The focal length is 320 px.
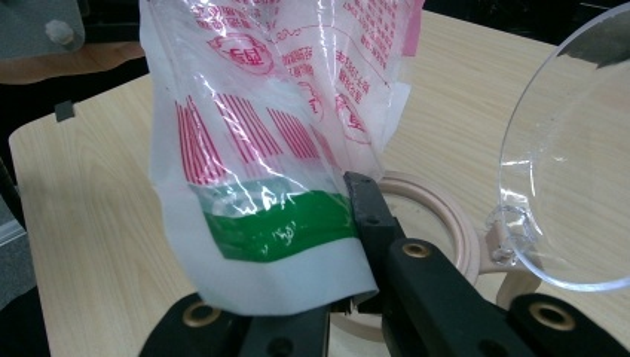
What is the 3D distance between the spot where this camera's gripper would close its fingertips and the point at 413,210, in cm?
6.5

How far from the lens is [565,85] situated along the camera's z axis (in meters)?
0.114

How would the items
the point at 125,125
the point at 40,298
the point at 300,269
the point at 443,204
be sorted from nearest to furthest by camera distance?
the point at 300,269, the point at 443,204, the point at 40,298, the point at 125,125

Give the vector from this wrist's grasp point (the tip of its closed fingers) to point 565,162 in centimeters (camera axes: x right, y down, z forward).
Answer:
(8.5, -1.2, 0.7)

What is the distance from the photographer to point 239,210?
0.208 ft

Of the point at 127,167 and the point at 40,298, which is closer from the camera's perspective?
the point at 40,298

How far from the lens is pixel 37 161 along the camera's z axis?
1.162 ft

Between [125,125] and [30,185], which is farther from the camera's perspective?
[125,125]

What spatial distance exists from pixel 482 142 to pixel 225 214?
30.6 centimetres

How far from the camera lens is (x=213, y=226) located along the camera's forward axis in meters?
0.062

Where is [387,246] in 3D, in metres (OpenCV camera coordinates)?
(0.018, 0.017, 0.080)

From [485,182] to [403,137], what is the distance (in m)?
0.086

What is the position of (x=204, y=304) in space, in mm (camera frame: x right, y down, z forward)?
(-21, 24, 61)

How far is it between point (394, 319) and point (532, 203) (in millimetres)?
85

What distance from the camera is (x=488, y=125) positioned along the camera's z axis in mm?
323

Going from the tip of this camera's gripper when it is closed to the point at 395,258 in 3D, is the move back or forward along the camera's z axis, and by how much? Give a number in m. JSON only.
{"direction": "back", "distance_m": 0.040}

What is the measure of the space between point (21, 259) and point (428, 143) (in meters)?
1.374

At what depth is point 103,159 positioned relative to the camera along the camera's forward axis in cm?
34.6

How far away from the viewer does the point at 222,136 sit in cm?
6.7

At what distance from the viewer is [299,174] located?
2.77 inches

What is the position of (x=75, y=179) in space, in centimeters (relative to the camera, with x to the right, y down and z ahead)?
(-24.5, 0.1, 32.8)

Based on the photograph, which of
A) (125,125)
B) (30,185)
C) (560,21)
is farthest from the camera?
(560,21)

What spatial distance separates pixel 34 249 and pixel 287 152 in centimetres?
31.5

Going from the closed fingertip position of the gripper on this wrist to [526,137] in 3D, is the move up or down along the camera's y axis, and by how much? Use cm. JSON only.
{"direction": "up", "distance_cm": 2.3}

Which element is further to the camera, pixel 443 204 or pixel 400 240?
pixel 443 204

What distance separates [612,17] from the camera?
0.092 meters

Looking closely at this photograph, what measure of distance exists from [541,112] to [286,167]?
0.358 ft
